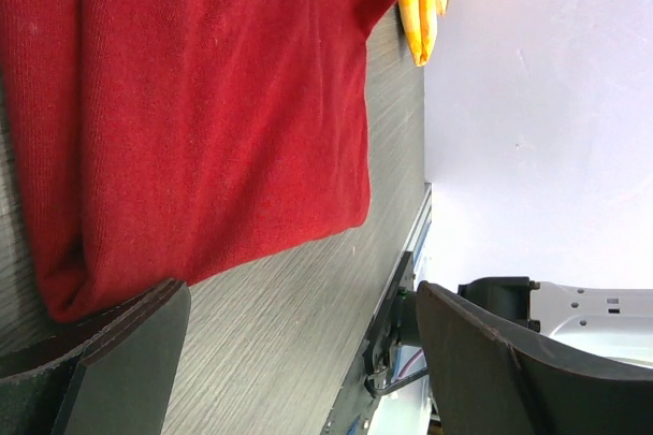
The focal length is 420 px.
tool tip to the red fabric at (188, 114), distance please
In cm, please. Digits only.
7.0
